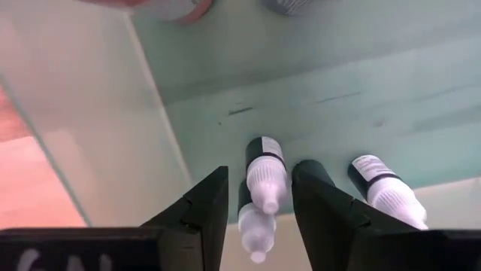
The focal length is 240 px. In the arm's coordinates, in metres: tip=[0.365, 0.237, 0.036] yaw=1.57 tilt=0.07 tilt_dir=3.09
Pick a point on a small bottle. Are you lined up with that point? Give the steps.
Small bottle: at (386, 193)
Spot straight below the gripper: (264, 179)
Offset right in the image ≈ 0.051 m
Offset up in the image ≈ -0.003 m
Image right, in the arm's axes = (cos(yaw), sin(yaw)) = (cos(1.57), sin(1.57)) = (0.001, 1.000)
Image up, in the arm's axes = (-sin(yaw), cos(yaw)) = (-1.000, 0.001)
Move = offset right × image right + offset up × image up = 0.051 × (0.001, 1.000) + (-0.003) × (-1.000, 0.001) = (0.003, 0.051) m
Goal = tip + move = (0.365, 0.237) + (0.003, 0.051) = (0.368, 0.288) m
Distance to move = √(0.003² + 0.051²) = 0.051 m
Lined up (within 0.02 m)? 0.051 ≥ 0.02, so no
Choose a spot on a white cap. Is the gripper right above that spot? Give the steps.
White cap: at (256, 222)
Spot straight below the gripper: (264, 179)
Offset right in the image ≈ -0.005 m
Offset up in the image ≈ -0.012 m
Image right, in the arm's axes = (cos(yaw), sin(yaw)) = (cos(1.57), sin(1.57)) = (0.001, 1.000)
Image up, in the arm's axes = (-sin(yaw), cos(yaw)) = (-1.000, 0.001)
Move = offset right × image right + offset up × image up = -0.005 × (0.001, 1.000) + (-0.012) × (-1.000, 0.001) = (0.012, -0.005) m
Goal = tip + move = (0.365, 0.237) + (0.012, -0.005) = (0.377, 0.232) m
Distance to move = √(0.012² + (-0.005)²) = 0.013 m
Lined up (within 0.02 m)? 0.013 < 0.02, so yes
